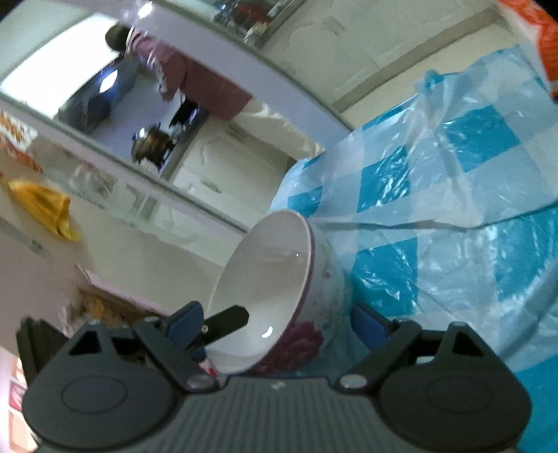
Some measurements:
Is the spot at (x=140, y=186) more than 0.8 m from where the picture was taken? No.
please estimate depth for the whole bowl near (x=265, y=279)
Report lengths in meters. Roughly 0.196 m from the viewpoint.
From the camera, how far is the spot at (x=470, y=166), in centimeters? It's roughly 13.3 cm from the lens.
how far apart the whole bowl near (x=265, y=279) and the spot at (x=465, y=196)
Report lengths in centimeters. They're about 15.3 cm apart.
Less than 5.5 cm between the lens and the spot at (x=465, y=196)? No.
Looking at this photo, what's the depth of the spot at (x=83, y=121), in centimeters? About 110.8 cm.
